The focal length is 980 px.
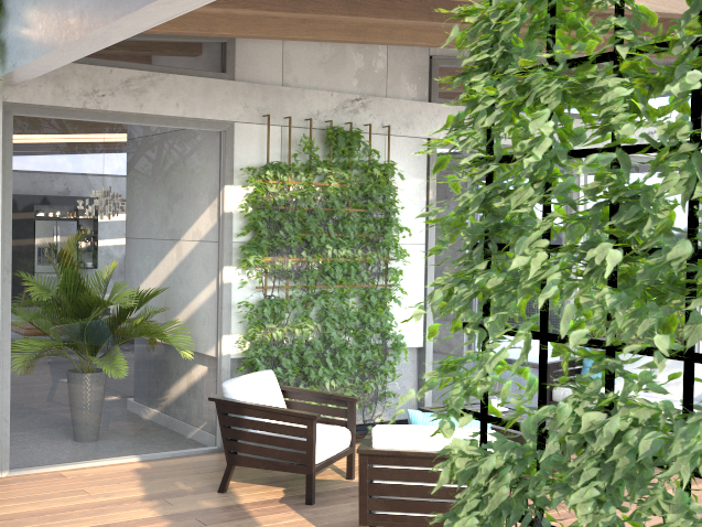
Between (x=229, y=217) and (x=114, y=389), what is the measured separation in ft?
5.31

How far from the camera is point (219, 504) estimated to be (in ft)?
20.8

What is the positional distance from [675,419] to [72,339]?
19.4 ft

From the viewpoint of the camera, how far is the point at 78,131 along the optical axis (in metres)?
7.15

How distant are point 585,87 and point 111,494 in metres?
5.16

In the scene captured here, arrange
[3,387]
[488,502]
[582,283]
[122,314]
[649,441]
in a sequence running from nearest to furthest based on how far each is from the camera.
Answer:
[649,441]
[582,283]
[488,502]
[3,387]
[122,314]

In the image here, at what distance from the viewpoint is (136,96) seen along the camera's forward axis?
733cm

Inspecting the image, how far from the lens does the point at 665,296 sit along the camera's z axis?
204 centimetres

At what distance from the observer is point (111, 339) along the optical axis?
290 inches

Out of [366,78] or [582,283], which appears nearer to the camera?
[582,283]

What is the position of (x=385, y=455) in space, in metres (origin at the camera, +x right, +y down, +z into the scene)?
(0.18, 1.02, 5.18)

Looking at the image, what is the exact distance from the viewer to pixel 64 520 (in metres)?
5.91

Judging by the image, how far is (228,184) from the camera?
307 inches

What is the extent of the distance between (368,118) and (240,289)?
1.90 meters

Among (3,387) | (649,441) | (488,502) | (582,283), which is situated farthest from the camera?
(3,387)

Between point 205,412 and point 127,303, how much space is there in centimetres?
111

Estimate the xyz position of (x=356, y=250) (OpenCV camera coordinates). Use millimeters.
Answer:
(46, -109, 8374)

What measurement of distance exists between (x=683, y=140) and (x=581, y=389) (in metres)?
0.60

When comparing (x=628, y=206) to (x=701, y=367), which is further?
(x=701, y=367)

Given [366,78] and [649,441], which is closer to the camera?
[649,441]

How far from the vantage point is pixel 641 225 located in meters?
2.03

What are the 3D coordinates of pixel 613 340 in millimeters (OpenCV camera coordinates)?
(557, 163, 2089)

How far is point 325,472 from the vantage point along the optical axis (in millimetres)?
7252
